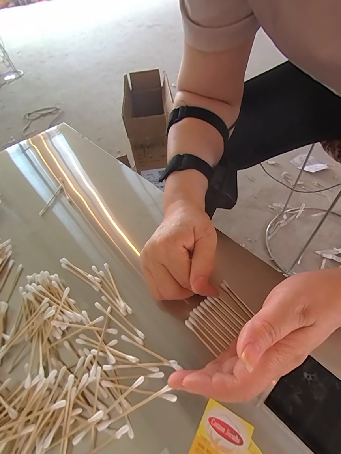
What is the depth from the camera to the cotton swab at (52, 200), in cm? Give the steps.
Edges: (62, 186), (40, 216)
True size across the view ≈ 6.6 cm
Size in pixels = √((62 - 40)² + (216 - 186)²) = 37 px
Focal length ≈ 220 px
Distance = focal length · true size / size in pixels = 220 · 6.6 / 37 = 39.2 cm
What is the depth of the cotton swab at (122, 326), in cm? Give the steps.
Edges: (95, 303), (143, 344)
True size across the view ≈ 7.0 cm
Size in pixels = √((143 - 95)² + (344 - 303)²) = 63 px
Distance = focal length · true size / size in pixels = 220 · 7.0 / 63 = 24.4 cm
